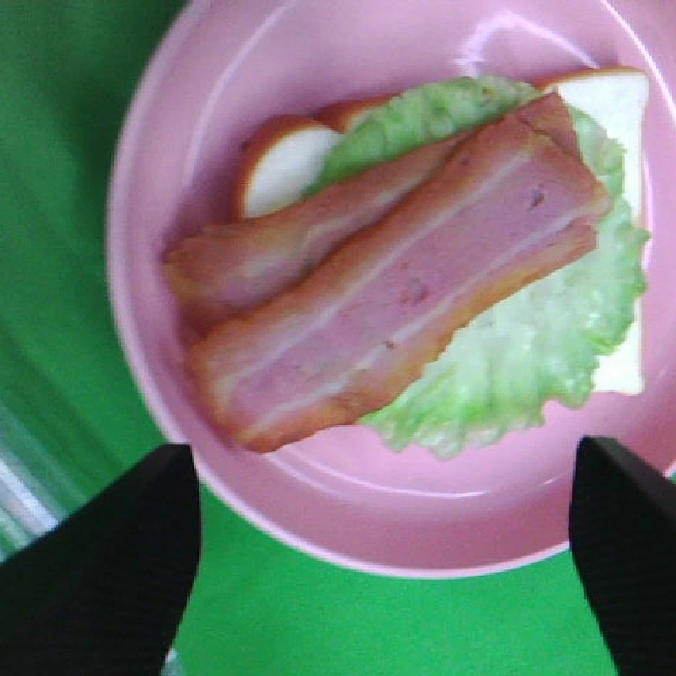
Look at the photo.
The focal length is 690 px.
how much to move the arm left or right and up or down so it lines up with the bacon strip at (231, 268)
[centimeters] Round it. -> left 4 cm / up 1 cm
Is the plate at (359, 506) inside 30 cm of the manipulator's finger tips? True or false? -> true
